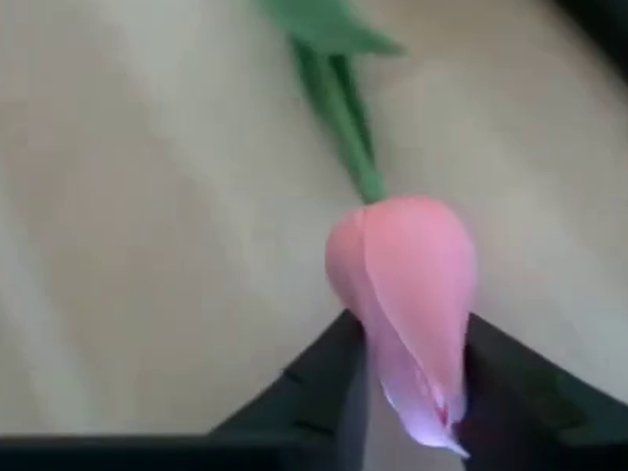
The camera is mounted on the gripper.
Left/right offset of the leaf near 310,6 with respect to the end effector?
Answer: Left: 2.0 centimeters.
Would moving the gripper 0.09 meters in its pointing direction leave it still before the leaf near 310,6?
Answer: No.
